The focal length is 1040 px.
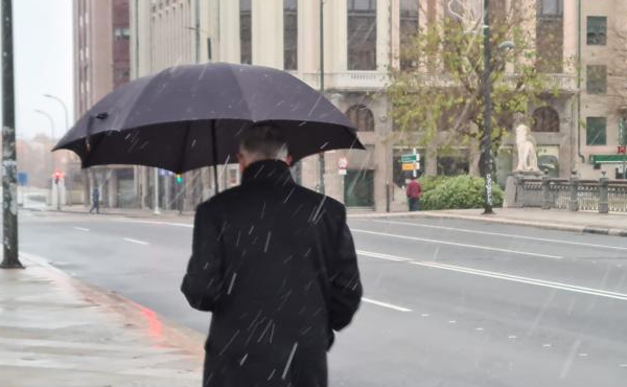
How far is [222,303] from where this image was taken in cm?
443

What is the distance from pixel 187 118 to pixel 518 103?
146 ft

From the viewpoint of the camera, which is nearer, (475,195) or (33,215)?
(475,195)

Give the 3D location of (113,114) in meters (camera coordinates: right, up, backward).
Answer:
(-1.00, 0.39, -5.20)

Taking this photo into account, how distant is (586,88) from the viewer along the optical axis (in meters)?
69.3

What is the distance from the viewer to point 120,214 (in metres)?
60.3

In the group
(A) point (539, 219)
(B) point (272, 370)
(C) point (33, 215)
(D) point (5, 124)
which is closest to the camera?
(B) point (272, 370)

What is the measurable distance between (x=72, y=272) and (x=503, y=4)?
129 ft

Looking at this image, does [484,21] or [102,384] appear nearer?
[102,384]

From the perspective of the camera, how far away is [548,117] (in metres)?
63.3

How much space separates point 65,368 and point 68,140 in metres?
3.77

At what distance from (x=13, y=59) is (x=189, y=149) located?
493 inches

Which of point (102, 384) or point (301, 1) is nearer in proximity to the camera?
point (102, 384)

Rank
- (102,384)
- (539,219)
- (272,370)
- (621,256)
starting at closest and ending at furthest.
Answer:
(272,370)
(102,384)
(621,256)
(539,219)

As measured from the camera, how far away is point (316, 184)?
188ft

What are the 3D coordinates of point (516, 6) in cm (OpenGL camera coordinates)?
(999, 917, -5131)

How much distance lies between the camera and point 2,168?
17511 mm

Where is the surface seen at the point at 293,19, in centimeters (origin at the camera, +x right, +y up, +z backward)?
(-122, 1045, -6271)

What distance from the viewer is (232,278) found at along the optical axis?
4.38 meters

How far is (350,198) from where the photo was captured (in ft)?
203

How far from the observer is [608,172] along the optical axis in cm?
6965

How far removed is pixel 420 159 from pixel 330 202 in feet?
190

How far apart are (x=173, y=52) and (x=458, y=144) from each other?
24920 millimetres
